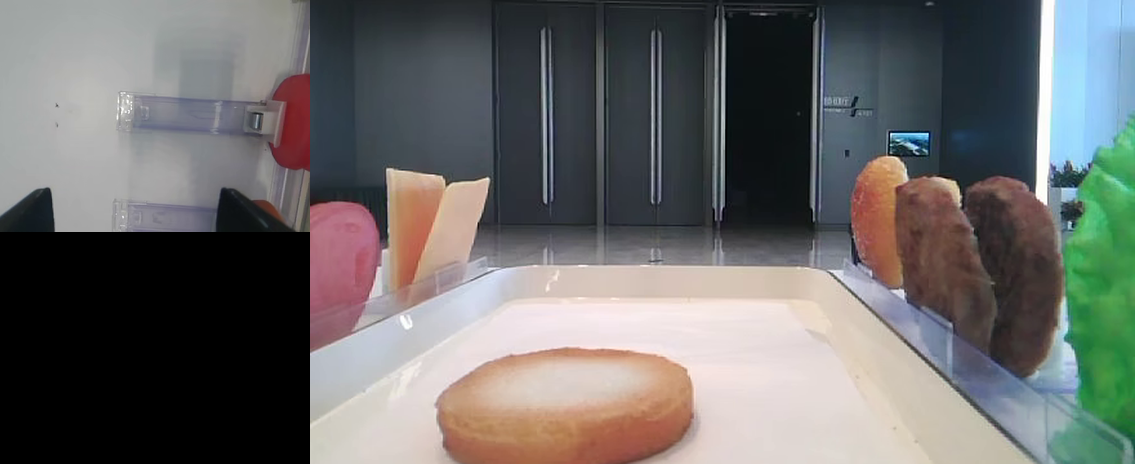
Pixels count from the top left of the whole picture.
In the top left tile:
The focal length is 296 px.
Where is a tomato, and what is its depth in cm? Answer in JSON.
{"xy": [302, 133], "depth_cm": 22.8}
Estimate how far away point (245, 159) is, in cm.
30.7
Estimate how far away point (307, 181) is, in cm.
30.6
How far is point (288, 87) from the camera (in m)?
0.251
